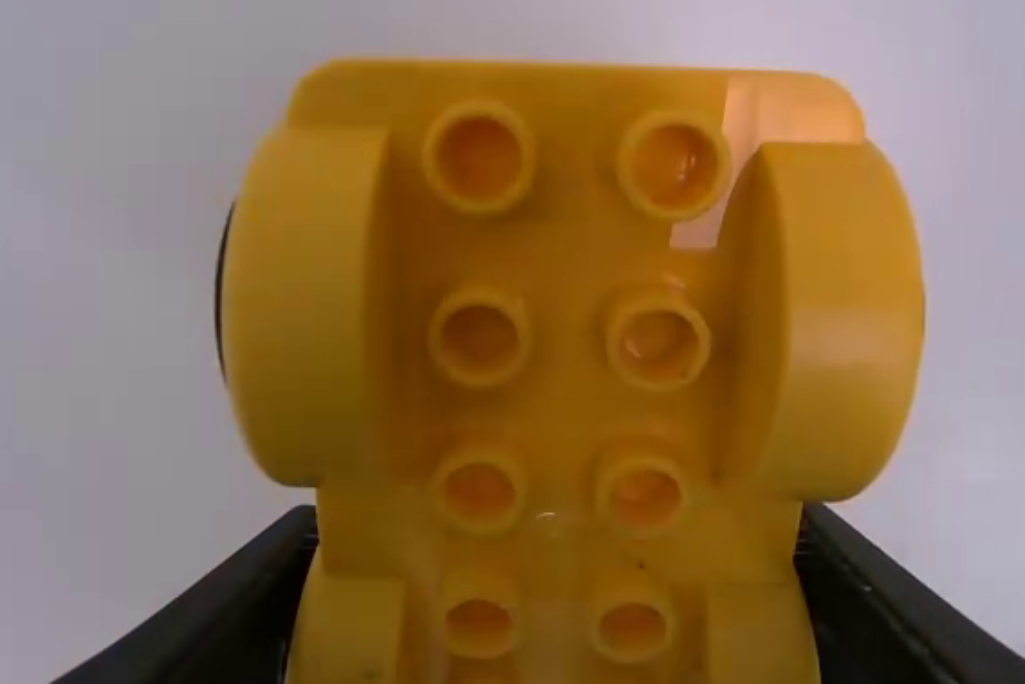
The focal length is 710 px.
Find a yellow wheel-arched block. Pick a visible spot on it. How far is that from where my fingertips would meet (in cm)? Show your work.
Where the fingertips would meet: pixel (551, 542), depth ≈ 9.5 cm
Yellow wheel-arched block: pixel (551, 282), depth ≈ 6.8 cm
Ahead = object depth − fingertip depth = 6.8 − 9.5 = -2.7 cm
Right of the fingertips ≈ 0.0 cm
Down from the fingertips ≈ -3.5 cm
Straight-line distance = √(ahead² + right² + down²) = √((-2.7)² + 0.0² + (-3.5)²) = 4.4 cm
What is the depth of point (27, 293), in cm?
16.2
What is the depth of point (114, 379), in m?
0.17
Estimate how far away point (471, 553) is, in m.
0.07
